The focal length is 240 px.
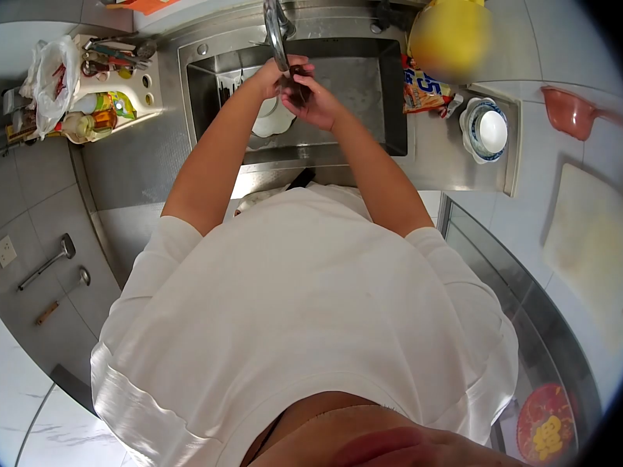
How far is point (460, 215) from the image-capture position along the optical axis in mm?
1365

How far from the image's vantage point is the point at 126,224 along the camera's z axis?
30.44 inches

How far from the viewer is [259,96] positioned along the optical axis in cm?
38.9

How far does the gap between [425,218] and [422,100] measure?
363 mm

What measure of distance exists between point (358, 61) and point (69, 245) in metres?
1.329

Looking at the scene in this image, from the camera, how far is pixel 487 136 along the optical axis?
0.537 m

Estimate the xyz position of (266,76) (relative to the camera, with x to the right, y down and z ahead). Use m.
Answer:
(-0.078, -0.299, 0.381)

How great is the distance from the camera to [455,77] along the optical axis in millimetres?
413

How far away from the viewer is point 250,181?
28.52 inches

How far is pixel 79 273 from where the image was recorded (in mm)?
602

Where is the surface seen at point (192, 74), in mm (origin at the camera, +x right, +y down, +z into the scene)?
(-356, -497, 556)

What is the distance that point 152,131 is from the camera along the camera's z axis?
2.006 feet

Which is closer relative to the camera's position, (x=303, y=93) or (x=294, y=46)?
(x=303, y=93)

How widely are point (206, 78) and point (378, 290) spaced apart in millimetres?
861

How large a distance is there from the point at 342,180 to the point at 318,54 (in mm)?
656

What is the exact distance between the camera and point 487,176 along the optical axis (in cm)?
72.8

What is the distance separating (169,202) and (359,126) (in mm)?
368

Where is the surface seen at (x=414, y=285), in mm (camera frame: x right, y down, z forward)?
(107, 53, 228)

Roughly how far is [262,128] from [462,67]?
633mm
